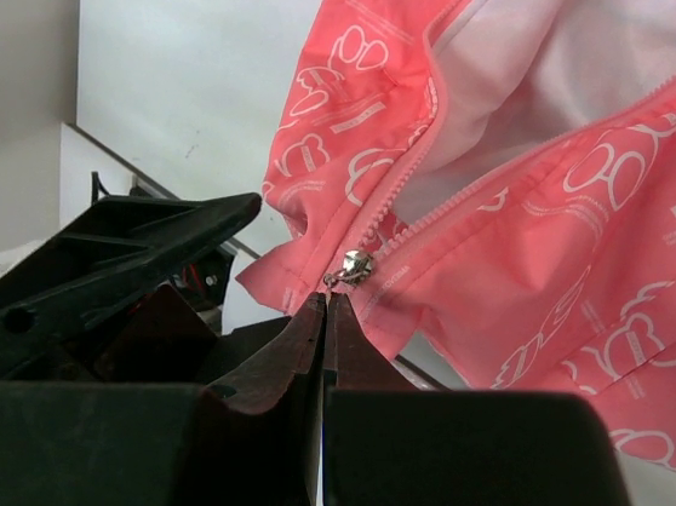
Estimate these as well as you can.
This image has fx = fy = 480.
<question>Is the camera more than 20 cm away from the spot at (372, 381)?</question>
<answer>No</answer>
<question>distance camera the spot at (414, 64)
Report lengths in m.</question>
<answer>It's 0.286 m away.</answer>
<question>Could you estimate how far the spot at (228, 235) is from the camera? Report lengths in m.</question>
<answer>Maybe 0.160 m.</answer>
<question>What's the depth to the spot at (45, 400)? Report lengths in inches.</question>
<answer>Its depth is about 1.3 in.</answer>
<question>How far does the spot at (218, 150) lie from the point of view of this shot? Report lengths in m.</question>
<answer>About 0.511 m.</answer>
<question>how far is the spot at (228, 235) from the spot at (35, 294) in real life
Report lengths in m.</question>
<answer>approx 0.074 m</answer>
